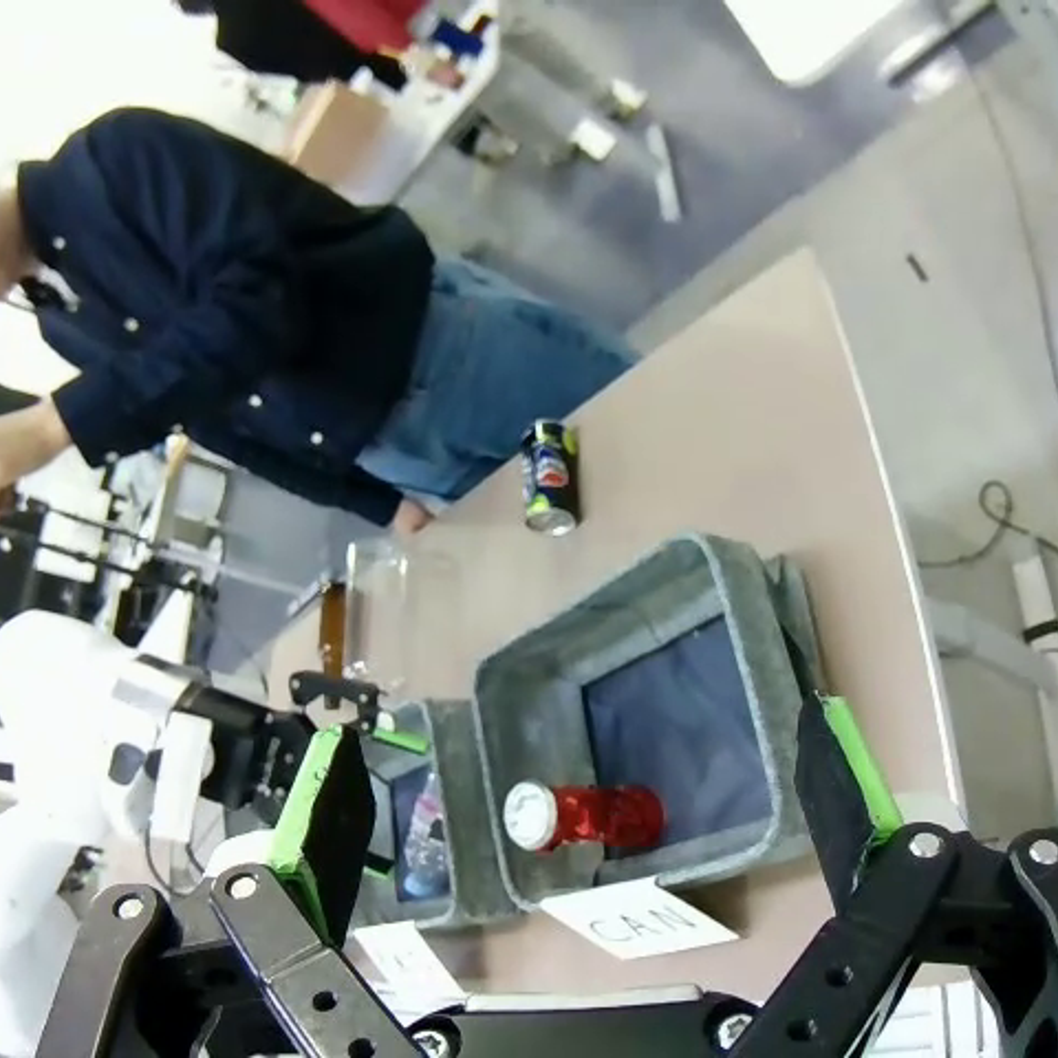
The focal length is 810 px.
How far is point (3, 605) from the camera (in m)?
5.068
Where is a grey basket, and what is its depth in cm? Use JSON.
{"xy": [589, 651], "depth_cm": 69.6}
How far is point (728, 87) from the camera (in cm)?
222.4
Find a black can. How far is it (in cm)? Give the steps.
Position in the image: (549, 441)
Edges: (547, 419), (552, 534)
Size in pixels = √((552 − 547)² + (534 − 419)²) = 115 px
Physical size ≈ 12.1 cm
Depth = focal length × physical size ÷ size in pixels = 810 × 12.1 ÷ 115 = 85.2 cm
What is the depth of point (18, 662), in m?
0.509
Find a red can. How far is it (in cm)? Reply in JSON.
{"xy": [545, 816], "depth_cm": 55.0}
